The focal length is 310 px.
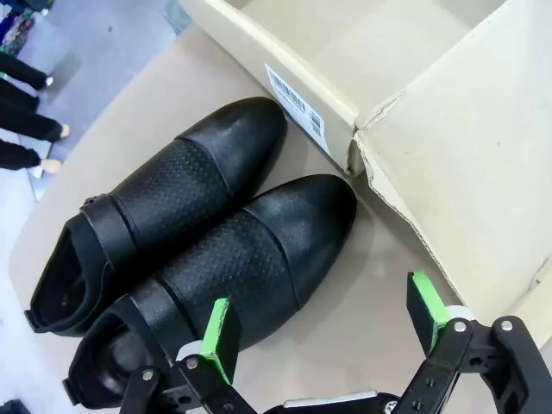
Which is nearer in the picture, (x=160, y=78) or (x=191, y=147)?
(x=191, y=147)

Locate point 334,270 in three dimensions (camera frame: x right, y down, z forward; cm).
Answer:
(4.1, 3.8, 24.1)

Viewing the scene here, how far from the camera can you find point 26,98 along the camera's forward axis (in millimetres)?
1449

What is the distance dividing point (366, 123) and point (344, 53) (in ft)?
0.542

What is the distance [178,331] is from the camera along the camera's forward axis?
18.0 centimetres

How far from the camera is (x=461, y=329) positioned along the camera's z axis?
3.35 inches

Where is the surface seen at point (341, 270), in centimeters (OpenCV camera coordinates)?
(4.7, 3.8, 23.9)

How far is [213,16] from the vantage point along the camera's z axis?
17.2 cm

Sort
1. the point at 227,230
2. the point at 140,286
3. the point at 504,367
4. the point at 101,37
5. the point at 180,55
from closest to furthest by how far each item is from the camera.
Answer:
the point at 504,367 < the point at 140,286 < the point at 227,230 < the point at 180,55 < the point at 101,37

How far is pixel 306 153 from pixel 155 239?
0.443ft

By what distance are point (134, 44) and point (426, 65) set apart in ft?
5.591

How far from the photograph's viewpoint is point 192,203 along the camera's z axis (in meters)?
0.214

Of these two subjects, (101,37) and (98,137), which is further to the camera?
(101,37)

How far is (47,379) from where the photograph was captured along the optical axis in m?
0.302

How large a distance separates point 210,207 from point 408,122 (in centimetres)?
14.8

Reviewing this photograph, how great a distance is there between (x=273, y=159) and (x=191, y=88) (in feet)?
0.386

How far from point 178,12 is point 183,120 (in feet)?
2.919

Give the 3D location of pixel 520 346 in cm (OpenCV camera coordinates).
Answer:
(7.5, 3.9, 7.3)

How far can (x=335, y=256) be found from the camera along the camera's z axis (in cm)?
22.7

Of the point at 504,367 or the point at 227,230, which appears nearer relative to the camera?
the point at 504,367

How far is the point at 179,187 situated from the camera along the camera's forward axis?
0.213m

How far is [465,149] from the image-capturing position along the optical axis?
133mm

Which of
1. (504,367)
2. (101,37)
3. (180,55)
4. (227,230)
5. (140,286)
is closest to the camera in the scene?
(504,367)
